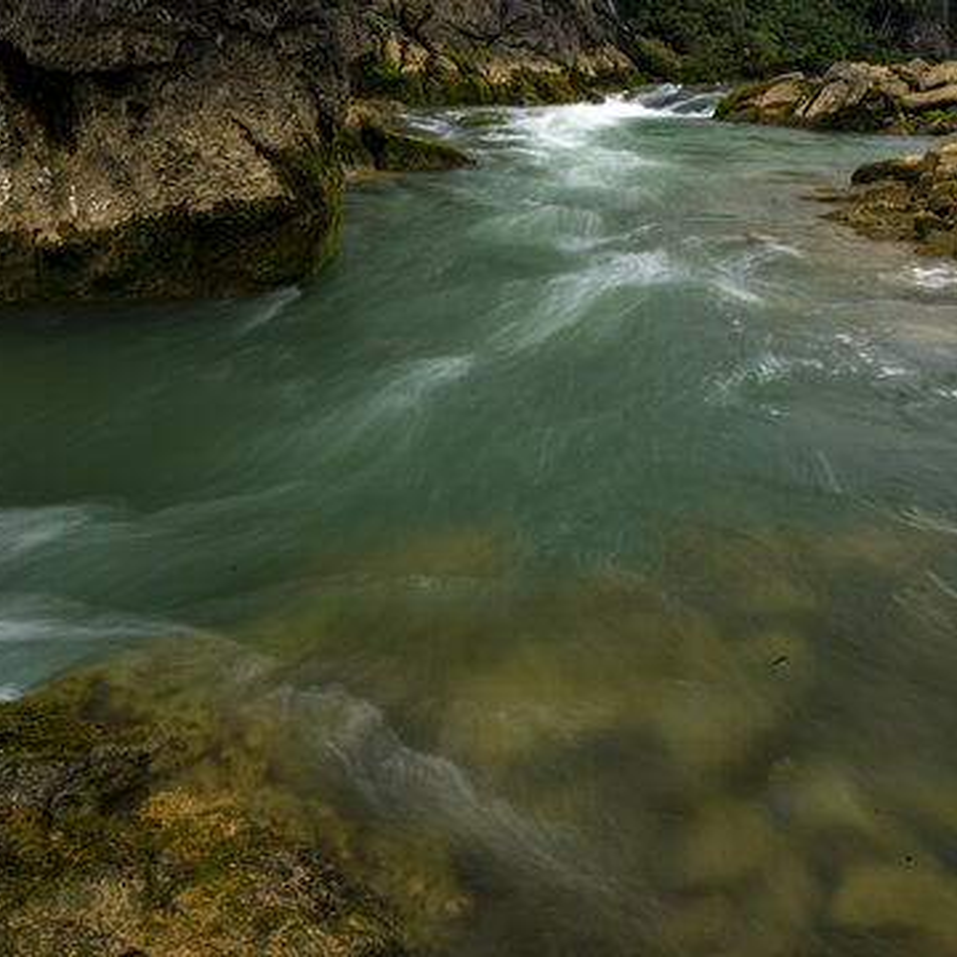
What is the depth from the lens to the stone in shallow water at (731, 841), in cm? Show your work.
Edges: (680, 843), (786, 843)
True size across the view ≈ 33.1 cm
Apparent size = 786 - 680 = 106 px
Focal length ≈ 680 px
Depth = focal length · true size / apparent size = 680 · 33.1 / 106 = 212.3 cm
